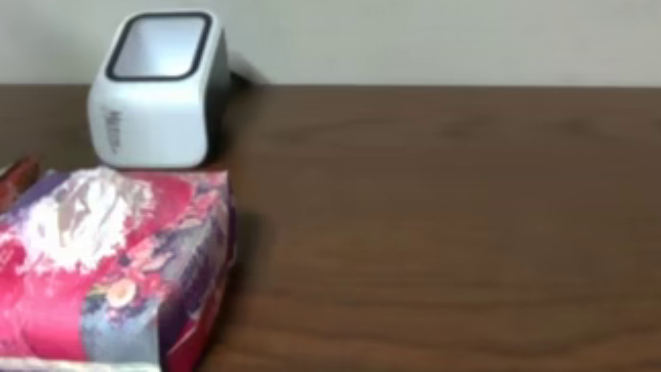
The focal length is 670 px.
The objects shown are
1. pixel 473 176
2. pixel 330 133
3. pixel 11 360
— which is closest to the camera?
pixel 11 360

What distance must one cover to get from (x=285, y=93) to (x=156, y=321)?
1.174ft

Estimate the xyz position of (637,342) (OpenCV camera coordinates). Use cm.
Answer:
(15.3, 7.8, 32.4)

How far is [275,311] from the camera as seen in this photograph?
36.1 centimetres

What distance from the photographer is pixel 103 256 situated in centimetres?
31.3

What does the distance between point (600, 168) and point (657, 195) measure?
0.047 meters

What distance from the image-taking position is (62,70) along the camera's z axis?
66.0 centimetres

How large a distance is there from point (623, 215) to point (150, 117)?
1.077ft

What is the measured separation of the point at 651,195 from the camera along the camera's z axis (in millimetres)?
434

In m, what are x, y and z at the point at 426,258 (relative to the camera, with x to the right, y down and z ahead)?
(0.057, 0.043, 0.393)

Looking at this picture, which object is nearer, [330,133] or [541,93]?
[330,133]

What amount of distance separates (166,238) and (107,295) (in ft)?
0.139

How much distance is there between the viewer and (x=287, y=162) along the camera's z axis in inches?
19.81

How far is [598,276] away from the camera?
36.8cm

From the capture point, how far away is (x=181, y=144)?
1.597ft

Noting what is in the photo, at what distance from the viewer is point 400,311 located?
1.163 ft

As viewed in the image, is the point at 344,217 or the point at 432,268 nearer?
the point at 432,268

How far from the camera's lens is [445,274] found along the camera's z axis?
1.243 feet

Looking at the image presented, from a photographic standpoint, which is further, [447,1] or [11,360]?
[447,1]

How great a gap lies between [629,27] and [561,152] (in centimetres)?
15.5

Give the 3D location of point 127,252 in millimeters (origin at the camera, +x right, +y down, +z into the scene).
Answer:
(-95, 31, 317)

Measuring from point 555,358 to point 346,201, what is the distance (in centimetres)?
18.2

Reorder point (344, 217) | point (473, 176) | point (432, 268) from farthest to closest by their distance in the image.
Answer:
point (473, 176), point (344, 217), point (432, 268)
